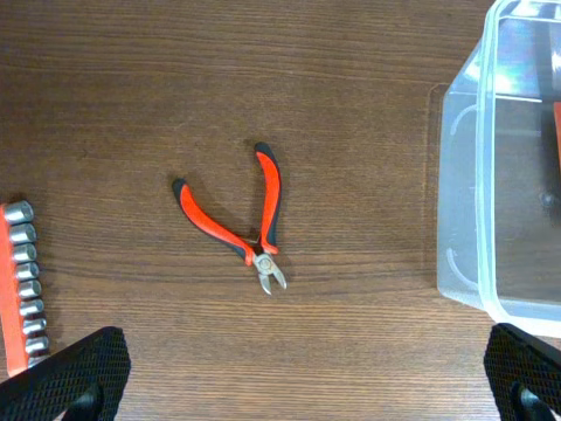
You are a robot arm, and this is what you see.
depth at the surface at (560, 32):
21.6 cm.
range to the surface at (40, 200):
29.9 cm.
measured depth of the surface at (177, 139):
30.1 cm.
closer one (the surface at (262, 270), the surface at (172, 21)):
The surface at (262, 270).
